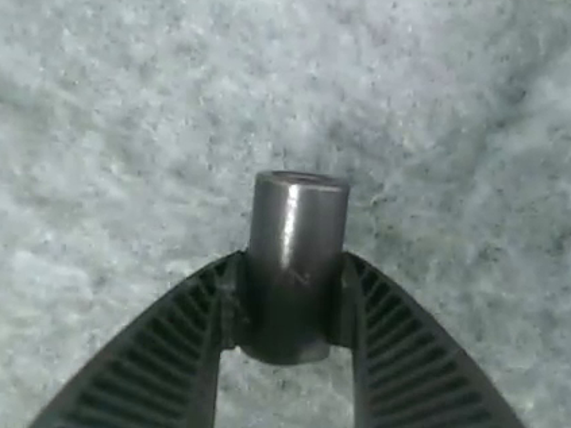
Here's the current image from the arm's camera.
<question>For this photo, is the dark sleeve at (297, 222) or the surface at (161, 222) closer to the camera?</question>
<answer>dark sleeve at (297, 222)</answer>
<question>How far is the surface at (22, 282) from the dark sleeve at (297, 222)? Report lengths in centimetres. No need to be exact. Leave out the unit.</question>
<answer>6</answer>
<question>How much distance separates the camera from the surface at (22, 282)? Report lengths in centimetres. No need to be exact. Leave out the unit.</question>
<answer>14</answer>
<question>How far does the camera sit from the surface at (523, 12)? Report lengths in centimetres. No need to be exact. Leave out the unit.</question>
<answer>14</answer>
